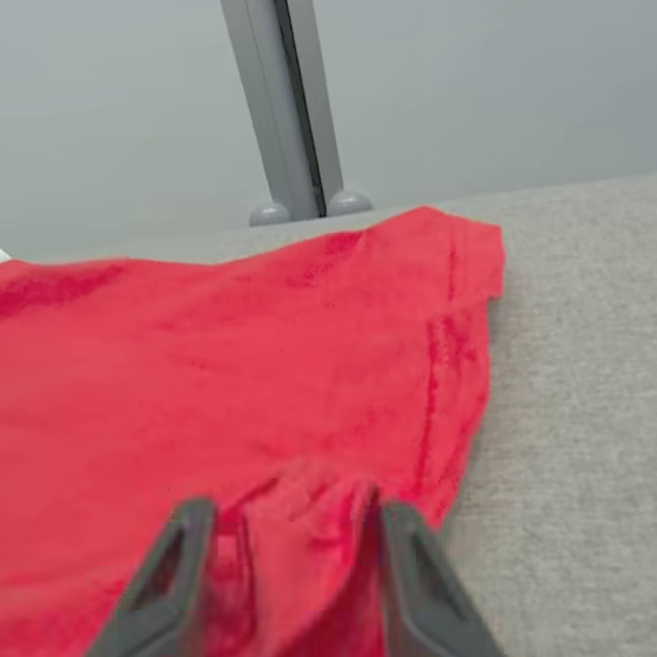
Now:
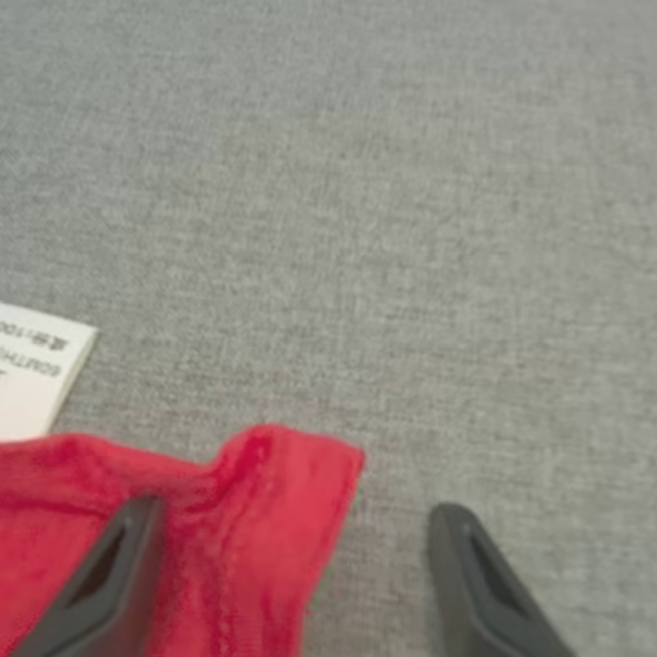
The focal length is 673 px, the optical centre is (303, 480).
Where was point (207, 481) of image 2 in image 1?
[396, 490]
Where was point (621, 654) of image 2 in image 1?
out of view
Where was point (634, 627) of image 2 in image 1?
out of view
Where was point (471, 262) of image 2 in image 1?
[537, 354]
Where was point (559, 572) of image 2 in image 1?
[631, 508]
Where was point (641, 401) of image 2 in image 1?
out of view
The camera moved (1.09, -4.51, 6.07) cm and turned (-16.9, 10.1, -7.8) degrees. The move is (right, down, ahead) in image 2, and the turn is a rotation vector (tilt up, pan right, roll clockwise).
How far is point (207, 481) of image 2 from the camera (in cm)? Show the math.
In image 1: (396, 490)
Lens distortion: small
Corrected for the turn = (396, 490) rotated by (16.9, -10.1, 7.8) degrees = (289, 292)
Shift in y = 292 - 481 = -189 px
Pixels from centre = 292 - 480 = -188 px
Depth = (focal length * move down - pixels from centre * move ahead) / shift = (673 * (-4.51) - (-188) * 6.07) / (-189) = (-3035.23 - (-1141.16)) / (-189) = -1894.07 / (-189) = 10.0 cm
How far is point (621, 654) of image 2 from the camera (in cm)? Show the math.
In image 1: out of view, so can't triangulate
Depth ~ 9.4 cm
